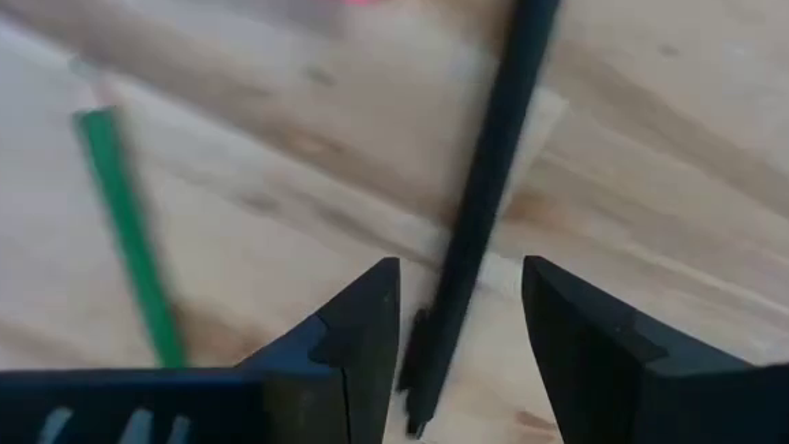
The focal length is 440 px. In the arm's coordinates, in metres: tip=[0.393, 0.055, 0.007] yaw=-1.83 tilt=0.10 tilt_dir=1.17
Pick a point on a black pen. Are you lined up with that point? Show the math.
Black pen: pixel (492, 157)
Where the gripper would land: (469, 254)
Gap right in the picture ≈ 0.004 m
Gap up in the picture ≈ 0.027 m
Picture right, in the arm's axes = (cos(yaw), sin(yaw)) = (cos(-1.83), sin(-1.83)) = (-0.256, -0.967)
Picture up, in the arm's axes = (-sin(yaw), cos(yaw)) = (0.967, -0.256)
Move = gap right * picture right + gap up * picture up = 0.004 * (-0.256, -0.967) + 0.027 * (0.967, -0.256) = (0.025, -0.011) m
New position = tip + move = (0.393, 0.055) + (0.025, -0.011) = (0.418, 0.044) m
Distance to move = sqrt(0.025^2 + (-0.011)^2) = 0.027 m
Lined up (within 0.02 m)? 0.027 >= 0.02, so no
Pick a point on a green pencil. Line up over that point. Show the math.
Green pencil: pixel (127, 226)
Where the gripper would land: (469, 254)
Gap right in the picture ≈ -0.094 m
Gap up in the picture ≈ 0.007 m
Picture right, in the arm's axes = (cos(yaw), sin(yaw)) = (cos(-1.83), sin(-1.83)) = (-0.256, -0.967)
Picture up, in the arm's axes = (-sin(yaw), cos(yaw)) = (0.967, -0.256)
Move = gap right * picture right + gap up * picture up = -0.094 * (-0.256, -0.967) + 0.007 * (0.967, -0.256) = (0.031, 0.089) m
New position = tip + move = (0.393, 0.055) + (0.031, 0.089) = (0.424, 0.144) m
Distance to move = sqrt(0.031^2 + 0.089^2) = 0.094 m
Lined up already (within 0.02 m)? 0.094 >= 0.02, so no
